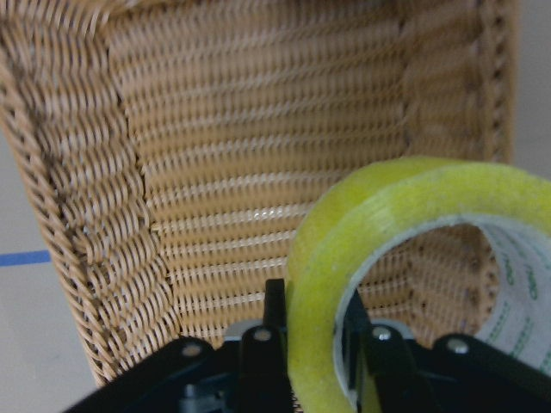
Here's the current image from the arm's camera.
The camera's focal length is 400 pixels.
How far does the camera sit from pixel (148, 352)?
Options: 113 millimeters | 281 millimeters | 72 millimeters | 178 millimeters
281 millimeters
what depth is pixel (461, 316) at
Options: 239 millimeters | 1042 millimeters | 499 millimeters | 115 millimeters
239 millimeters
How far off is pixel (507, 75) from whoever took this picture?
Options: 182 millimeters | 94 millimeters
182 millimeters
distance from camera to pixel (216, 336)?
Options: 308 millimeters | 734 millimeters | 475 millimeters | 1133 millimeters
308 millimeters
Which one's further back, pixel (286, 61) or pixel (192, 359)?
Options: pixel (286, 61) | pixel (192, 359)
pixel (286, 61)
